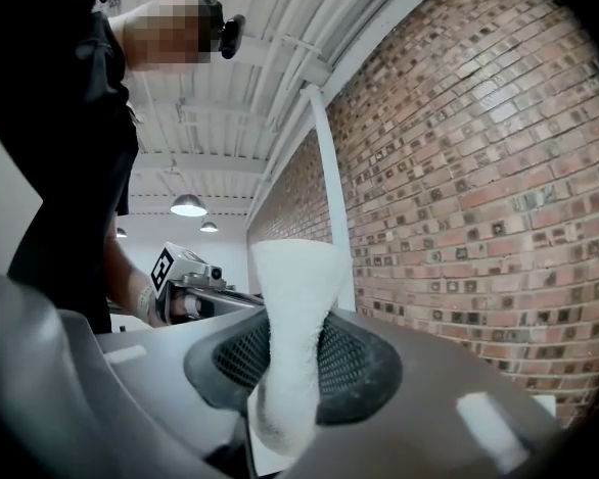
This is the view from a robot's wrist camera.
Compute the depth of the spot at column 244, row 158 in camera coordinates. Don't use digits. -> Two hundred thirteen centimetres.
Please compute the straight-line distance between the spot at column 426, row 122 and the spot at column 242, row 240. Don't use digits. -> Four hundred thirty-five centimetres.
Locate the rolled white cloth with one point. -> column 297, row 313
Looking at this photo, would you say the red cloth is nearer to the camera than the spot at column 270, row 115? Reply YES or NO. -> Not found.
